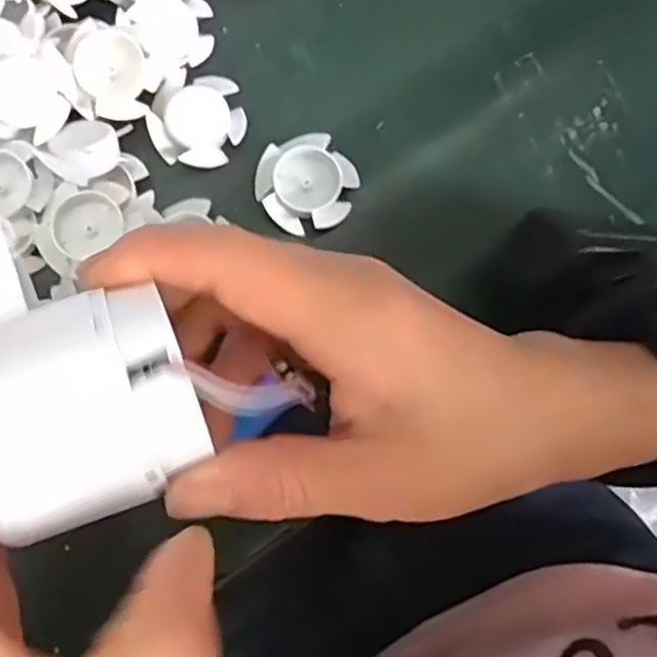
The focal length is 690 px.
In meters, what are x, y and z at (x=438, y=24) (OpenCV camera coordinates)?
(0.047, -0.138, 0.310)

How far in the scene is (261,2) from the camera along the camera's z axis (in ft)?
0.966

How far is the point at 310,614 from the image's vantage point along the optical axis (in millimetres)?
438

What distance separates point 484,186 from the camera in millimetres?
305

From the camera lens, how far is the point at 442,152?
0.302 m

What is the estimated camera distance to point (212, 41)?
0.287 meters

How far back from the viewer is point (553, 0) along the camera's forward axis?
316 mm

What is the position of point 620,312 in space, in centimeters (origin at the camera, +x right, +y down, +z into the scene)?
(9.3, -0.8, 25.1)

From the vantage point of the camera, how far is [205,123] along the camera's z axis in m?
0.278

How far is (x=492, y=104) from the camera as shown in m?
0.309

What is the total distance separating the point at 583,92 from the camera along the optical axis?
315 millimetres

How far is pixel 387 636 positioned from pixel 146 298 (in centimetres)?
33.7

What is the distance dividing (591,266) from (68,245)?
0.190 meters

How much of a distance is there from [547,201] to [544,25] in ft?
0.260

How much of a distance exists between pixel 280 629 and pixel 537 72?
0.337m

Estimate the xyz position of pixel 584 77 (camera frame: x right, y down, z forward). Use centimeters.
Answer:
(10.8, -11.2, 31.5)

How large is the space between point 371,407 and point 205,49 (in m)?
0.184
